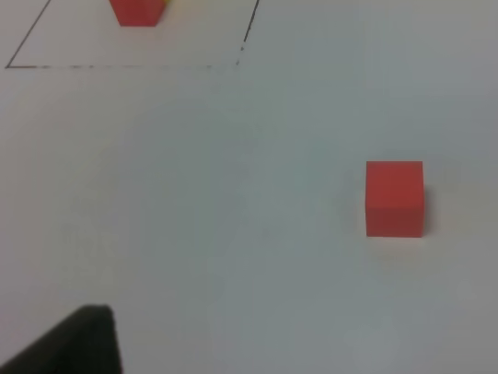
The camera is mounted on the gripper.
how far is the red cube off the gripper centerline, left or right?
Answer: 0.072 m to the right
